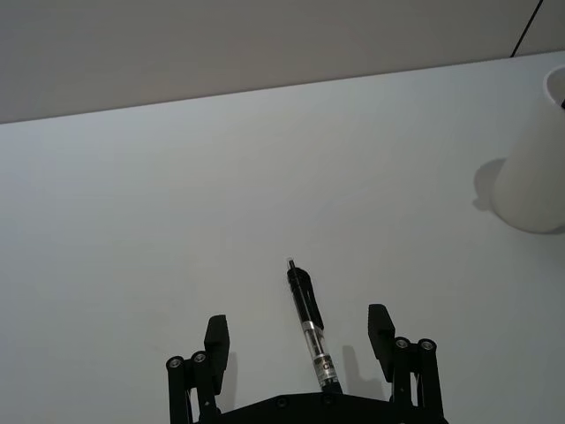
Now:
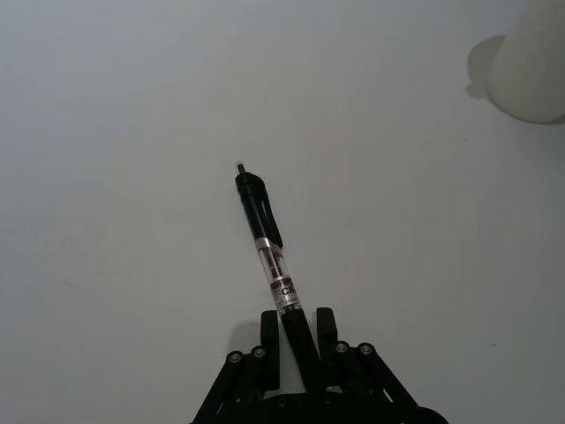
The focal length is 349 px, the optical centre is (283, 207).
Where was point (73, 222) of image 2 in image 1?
[163, 300]
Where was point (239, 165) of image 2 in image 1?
[290, 261]
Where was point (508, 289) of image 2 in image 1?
[517, 379]
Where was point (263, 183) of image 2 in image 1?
[308, 276]
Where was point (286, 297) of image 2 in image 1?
[326, 371]
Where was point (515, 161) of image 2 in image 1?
[517, 265]
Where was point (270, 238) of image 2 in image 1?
[314, 322]
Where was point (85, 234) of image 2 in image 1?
[171, 311]
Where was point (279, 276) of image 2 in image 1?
[321, 353]
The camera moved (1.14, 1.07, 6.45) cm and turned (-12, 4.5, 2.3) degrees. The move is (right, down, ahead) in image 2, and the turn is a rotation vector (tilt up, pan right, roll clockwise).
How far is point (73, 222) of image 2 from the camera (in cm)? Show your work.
Match in image 1: (163, 300)
Lens distortion: small
Without the rotation = (163, 300) rotated by (12, -4.5, -2.3) degrees = (139, 232)
Disparity in x = 139 - 73 = 66 px
Pixels from centre = 139 - 283 = -144 px
Depth = (focal length * move right - pixels from centre * move ahead) / disparity = (349 * 1.14 - (-144) * 6.45) / 66 = (397.86 - (-928.8)) / 66 = 1326.66 / 66 = 20.1 cm
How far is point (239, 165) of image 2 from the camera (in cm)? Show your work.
Match in image 1: (290, 261)
Lens distortion: small
Without the rotation = (290, 261) rotated by (12, -4.5, -2.3) degrees = (263, 188)
Disparity in x = 263 - 239 = 24 px
Pixels from centre = 263 - 283 = -20 px
Depth = (focal length * move right - pixels from centre * move ahead) / disparity = (349 * 1.14 - (-20) * 6.45) / 24 = (397.86 - (-129)) / 24 = 526.86 / 24 = 22.0 cm
